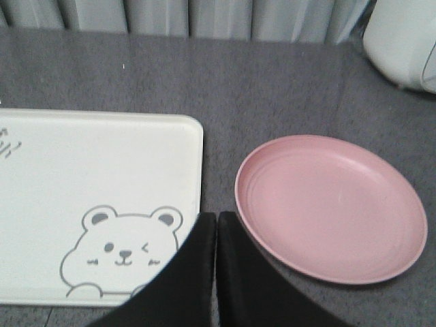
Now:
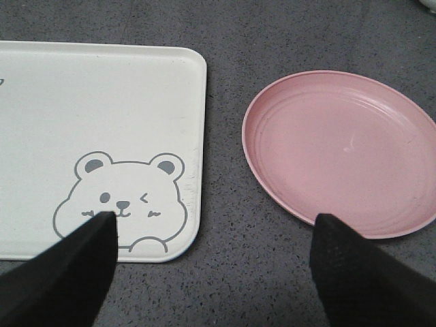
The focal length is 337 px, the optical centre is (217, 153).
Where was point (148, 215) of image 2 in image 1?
[149, 263]
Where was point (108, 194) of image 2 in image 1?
[112, 244]
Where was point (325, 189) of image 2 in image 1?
[312, 240]
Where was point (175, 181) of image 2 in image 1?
[174, 232]
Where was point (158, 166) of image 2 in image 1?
[158, 219]
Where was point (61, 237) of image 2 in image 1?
[66, 285]
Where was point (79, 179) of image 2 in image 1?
[85, 231]
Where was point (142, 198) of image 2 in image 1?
[143, 248]
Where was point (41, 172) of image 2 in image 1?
[50, 224]
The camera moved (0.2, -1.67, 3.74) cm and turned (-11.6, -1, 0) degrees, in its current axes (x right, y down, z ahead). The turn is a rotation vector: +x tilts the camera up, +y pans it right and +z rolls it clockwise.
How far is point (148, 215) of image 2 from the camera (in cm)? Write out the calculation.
Same point in image 1: (149, 263)
Lens distortion: small
Without the rotation = (149, 263) rotated by (11.6, 1, 0) degrees = (158, 191)
Disparity in y = 191 - 215 = -24 px
Pixels from centre = 191 - 153 = 38 px
Depth = (focal length · move down - pixels from centre · move ahead) / disparity = (337 · (-1.67) - 38 · 3.74) / (-24) = (-562.79 - 142.12) / (-24) = -704.91 / (-24) = 29.4 cm
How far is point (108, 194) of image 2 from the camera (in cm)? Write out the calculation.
Same point in image 1: (112, 244)
Lens distortion: small
Without the rotation = (112, 244) rotated by (11.6, 1, 0) degrees = (122, 173)
Disparity in y = 173 - 194 = -21 px
Pixels from centre = 173 - 153 = 20 px
Depth = (focal length · move down - pixels from centre · move ahead) / disparity = (337 · (-1.67) - 20 · 3.74) / (-21) = (-562.79 - 74.8) / (-21) = -637.59 / (-21) = 30.4 cm
